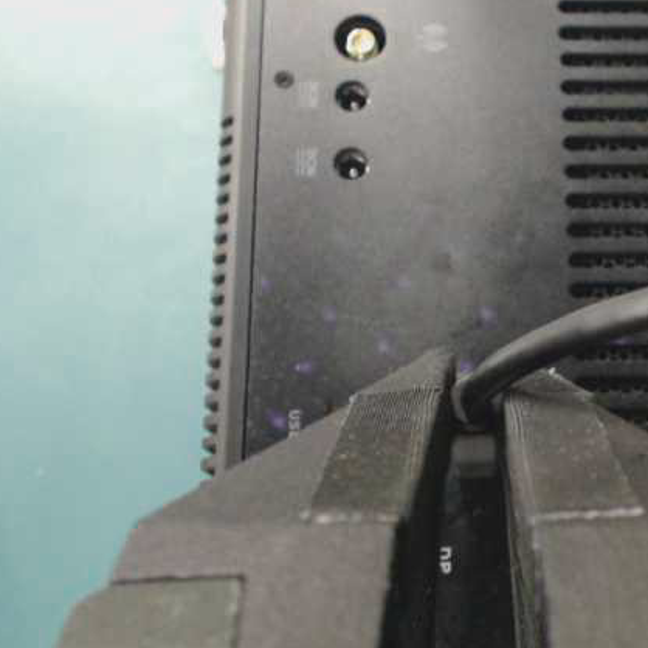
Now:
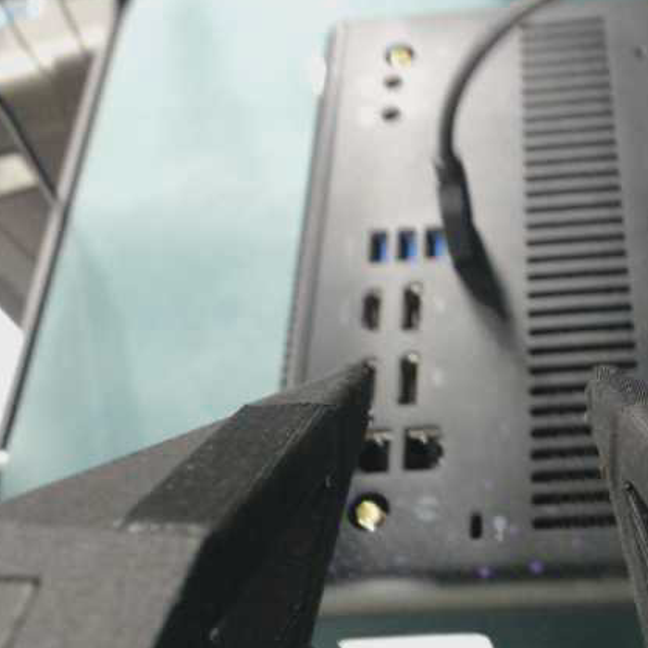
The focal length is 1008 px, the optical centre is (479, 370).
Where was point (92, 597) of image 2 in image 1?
on the gripper
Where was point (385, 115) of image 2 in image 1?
[338, 159]
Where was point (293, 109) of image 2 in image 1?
out of view
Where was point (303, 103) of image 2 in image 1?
out of view
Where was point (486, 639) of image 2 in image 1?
out of view
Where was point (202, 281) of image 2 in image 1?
[17, 155]
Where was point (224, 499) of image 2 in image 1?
on the gripper
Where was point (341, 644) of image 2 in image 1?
out of view
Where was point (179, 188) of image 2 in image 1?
out of view
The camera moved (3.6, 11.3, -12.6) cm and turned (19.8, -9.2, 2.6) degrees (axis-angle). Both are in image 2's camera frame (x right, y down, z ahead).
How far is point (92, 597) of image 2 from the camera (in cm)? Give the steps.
Same point in image 1: it moves with the camera, so can't triangulate
Depth by eye: about 7.6 cm
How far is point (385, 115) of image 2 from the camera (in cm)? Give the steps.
Same point in image 1: (338, 159)
Lens distortion: small
With the camera's turn undone = (338, 159) rotated by (-19.8, 9.2, -2.6) degrees = (502, 515)
Parallax in y = 515 - 115 = 400 px
Pixels from centre = 515 - 370 = 145 px
Depth = (focal length * move down - pixels from centre * move ahead) / parallax = (1008 * 11.3 - 145 * (-12.6)) / 400 = (11390.4 - (-1827)) / 400 = 13217.4 / 400 = 33.0 cm
